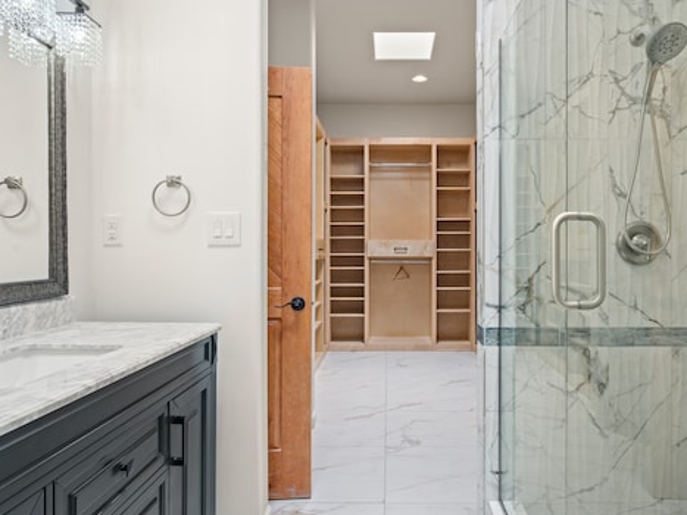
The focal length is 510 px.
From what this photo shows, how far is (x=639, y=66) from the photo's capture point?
144 centimetres

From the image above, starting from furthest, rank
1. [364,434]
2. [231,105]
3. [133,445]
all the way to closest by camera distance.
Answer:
1. [364,434]
2. [231,105]
3. [133,445]

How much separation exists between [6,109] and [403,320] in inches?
186

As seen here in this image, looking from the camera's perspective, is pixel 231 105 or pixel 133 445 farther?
pixel 231 105

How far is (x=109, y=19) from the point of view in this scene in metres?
2.10

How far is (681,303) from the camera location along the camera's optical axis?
149cm

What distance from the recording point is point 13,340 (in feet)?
5.39

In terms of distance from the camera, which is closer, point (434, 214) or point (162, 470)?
point (162, 470)

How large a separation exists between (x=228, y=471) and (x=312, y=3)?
9.24ft

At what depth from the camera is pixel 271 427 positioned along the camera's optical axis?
2377 mm

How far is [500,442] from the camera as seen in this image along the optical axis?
2002 millimetres

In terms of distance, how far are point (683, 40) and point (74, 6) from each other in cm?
203

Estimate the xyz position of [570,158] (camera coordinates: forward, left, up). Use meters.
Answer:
(1.55, -0.72, 0.31)

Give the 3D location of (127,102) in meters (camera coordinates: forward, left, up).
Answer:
(2.10, 0.85, 0.62)

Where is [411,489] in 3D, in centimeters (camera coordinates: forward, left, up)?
(246, -33, -113)

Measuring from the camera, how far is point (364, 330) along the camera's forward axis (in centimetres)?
581

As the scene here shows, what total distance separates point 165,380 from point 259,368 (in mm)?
564

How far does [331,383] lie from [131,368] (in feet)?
10.5

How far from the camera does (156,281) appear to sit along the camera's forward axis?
209 centimetres

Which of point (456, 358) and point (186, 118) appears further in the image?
point (456, 358)

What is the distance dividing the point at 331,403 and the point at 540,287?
2.42m

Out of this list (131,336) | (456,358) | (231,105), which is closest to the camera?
(131,336)

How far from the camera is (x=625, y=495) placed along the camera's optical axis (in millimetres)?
1516
